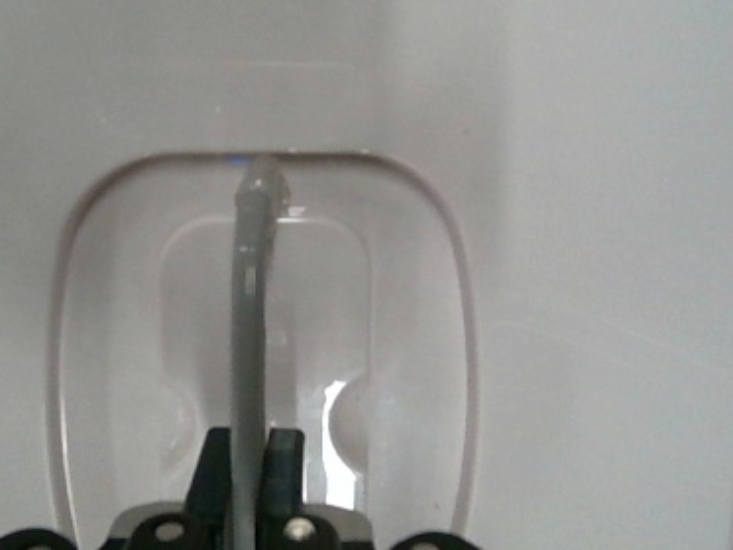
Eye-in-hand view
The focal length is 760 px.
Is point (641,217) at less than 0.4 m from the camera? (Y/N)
Y
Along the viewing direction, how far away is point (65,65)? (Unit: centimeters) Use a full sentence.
Seen from the camera, point (65,65) lies at a depth of 15 cm.
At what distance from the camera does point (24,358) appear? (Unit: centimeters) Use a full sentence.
The z-distance from the camera to point (24,358) is 17 cm.
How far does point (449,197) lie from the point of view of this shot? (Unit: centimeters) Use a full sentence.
From the viewpoint of this photo, point (449,197) is 17 cm away.
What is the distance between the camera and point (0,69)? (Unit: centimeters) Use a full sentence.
The depth of point (0,69) is 15 cm.
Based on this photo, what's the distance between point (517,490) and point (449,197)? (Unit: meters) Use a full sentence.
Measured point to point, point (517,490) and point (449,197) are 0.07 m apart.
